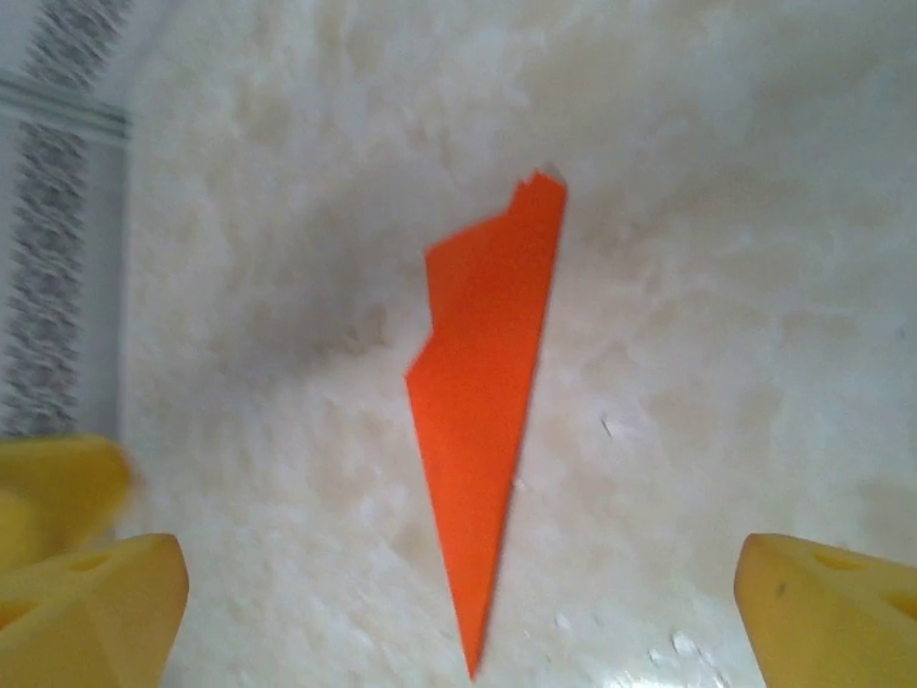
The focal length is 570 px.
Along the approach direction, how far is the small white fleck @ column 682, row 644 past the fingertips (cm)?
5.3cm.
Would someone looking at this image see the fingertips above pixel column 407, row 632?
Yes.
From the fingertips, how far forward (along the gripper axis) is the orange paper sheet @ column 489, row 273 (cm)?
17.3cm.
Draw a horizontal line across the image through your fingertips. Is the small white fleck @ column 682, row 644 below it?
Yes.
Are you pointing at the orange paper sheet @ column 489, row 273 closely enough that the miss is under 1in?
Yes.
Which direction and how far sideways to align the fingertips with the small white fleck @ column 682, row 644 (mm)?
73mm to the right.
